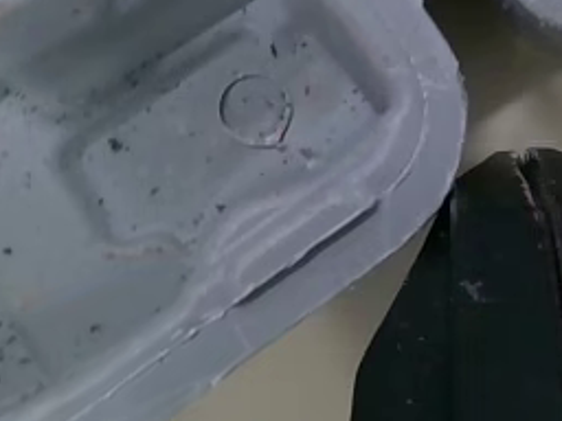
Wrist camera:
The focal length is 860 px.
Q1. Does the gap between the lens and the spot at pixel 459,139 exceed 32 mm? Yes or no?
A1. Yes.

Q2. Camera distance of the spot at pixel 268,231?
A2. About 83 mm.

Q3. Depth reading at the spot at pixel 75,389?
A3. About 85 mm.

